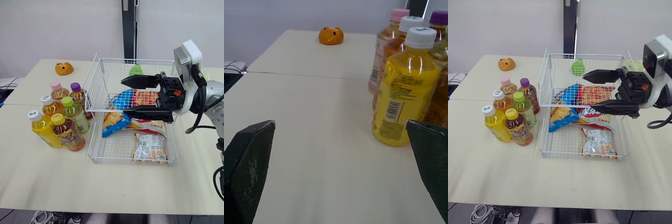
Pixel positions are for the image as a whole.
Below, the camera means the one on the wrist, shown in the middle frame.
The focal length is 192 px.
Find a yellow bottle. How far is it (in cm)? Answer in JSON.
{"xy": [401, 93], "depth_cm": 22.5}
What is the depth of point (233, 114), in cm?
32.3
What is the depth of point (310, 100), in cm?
36.1
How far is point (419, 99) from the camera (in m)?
0.22
